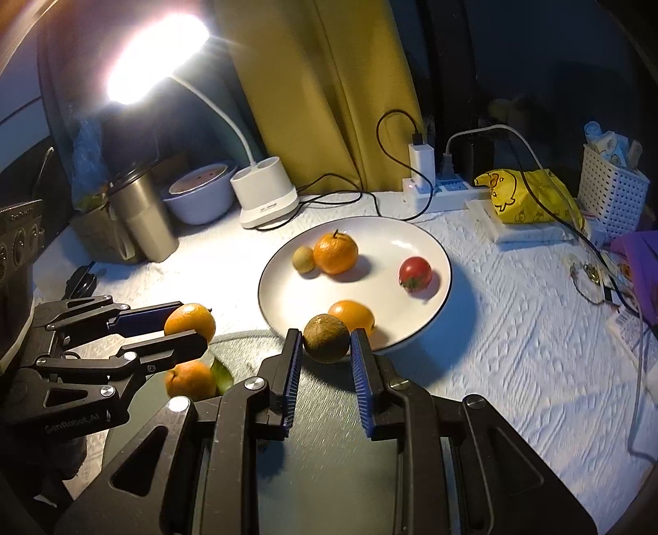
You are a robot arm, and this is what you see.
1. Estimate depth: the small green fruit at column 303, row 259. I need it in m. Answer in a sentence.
The camera is separated from the small green fruit at column 303, row 259 by 0.260 meters.
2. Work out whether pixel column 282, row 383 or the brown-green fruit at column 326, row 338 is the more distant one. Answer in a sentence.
When pixel column 282, row 383 and the brown-green fruit at column 326, row 338 are compared by camera distance, the farther is the brown-green fruit at column 326, row 338.
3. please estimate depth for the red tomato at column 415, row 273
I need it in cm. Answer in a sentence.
Relative to the camera, the red tomato at column 415, row 273 sits at a depth of 20.8 centimeters.
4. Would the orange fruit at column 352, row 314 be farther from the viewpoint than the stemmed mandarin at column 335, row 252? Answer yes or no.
No.
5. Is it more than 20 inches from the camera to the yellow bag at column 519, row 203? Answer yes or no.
No.
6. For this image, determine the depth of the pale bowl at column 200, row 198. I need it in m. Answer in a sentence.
The distance from the camera to the pale bowl at column 200, row 198 is 0.370 meters.
